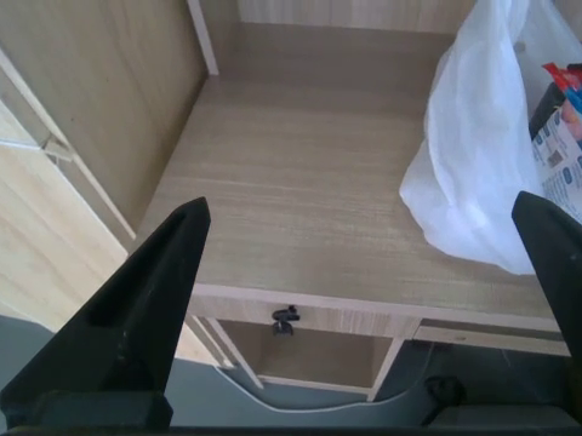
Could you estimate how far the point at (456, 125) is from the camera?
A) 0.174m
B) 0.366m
B
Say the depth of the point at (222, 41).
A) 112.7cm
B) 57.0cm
B
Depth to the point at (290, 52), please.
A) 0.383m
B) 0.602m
B
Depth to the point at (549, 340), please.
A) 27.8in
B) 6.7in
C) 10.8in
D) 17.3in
D
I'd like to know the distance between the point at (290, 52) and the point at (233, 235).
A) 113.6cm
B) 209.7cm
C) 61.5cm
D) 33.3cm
D
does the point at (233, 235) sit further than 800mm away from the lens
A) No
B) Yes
A
